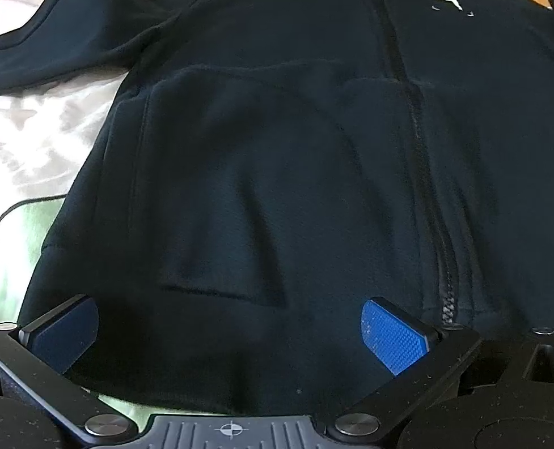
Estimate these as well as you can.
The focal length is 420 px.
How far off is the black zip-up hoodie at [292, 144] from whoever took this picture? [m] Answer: 0.243 m.
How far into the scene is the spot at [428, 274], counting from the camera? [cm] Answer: 19.3 cm.
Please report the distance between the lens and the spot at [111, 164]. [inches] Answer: 8.5 in.
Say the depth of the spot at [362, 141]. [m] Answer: 0.246 m.
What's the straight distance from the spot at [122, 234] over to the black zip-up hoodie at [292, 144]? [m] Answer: 0.109 m.
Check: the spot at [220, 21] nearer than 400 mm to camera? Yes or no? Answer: Yes.
